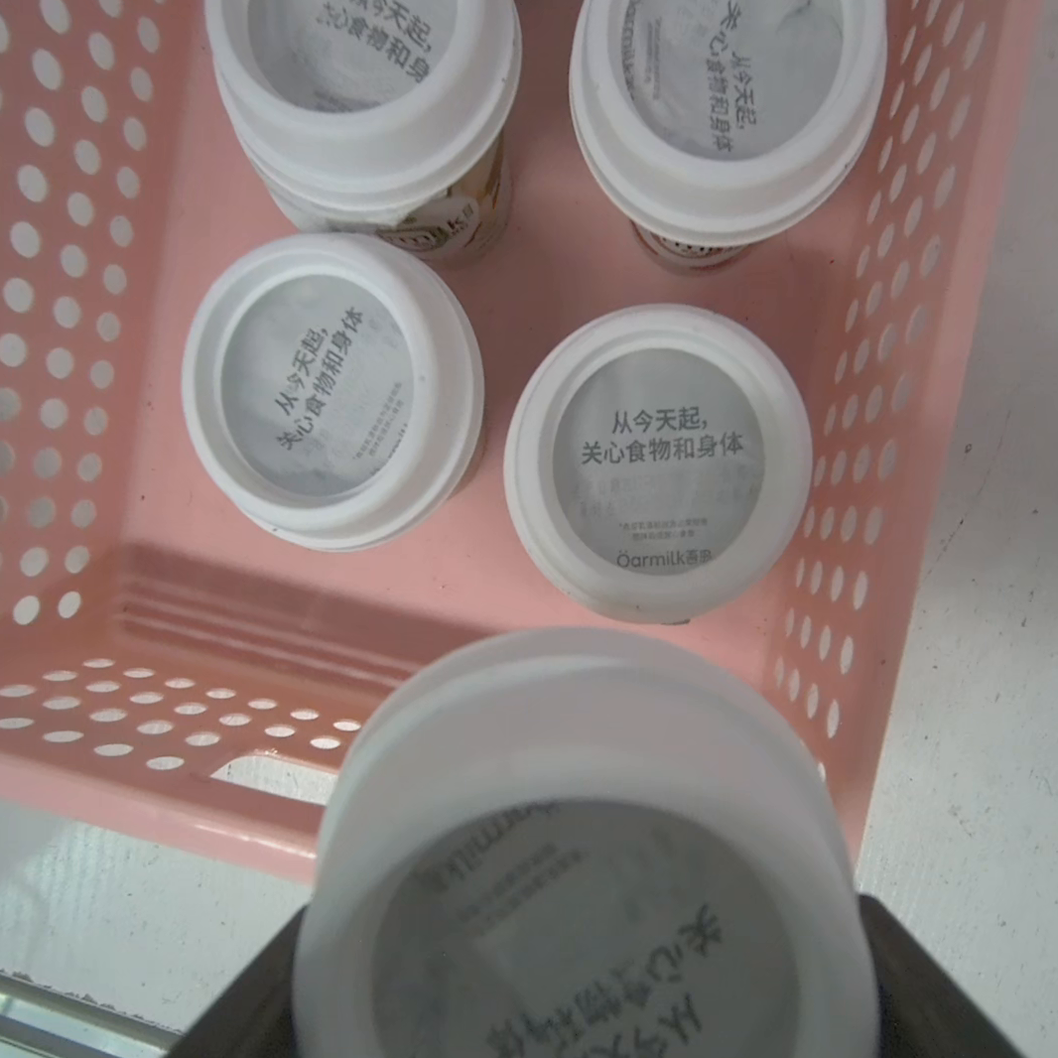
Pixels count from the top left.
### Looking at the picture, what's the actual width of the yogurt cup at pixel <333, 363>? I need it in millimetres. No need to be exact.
74mm

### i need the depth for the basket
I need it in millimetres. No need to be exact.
240mm

